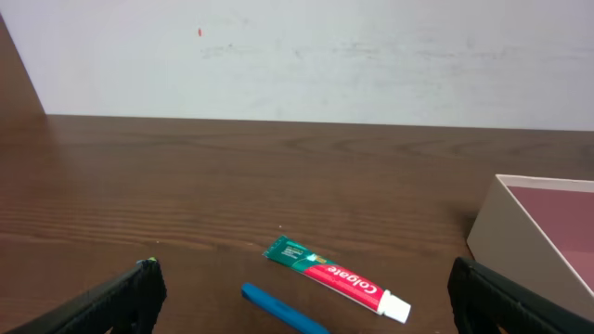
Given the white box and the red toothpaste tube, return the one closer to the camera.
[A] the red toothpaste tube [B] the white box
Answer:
B
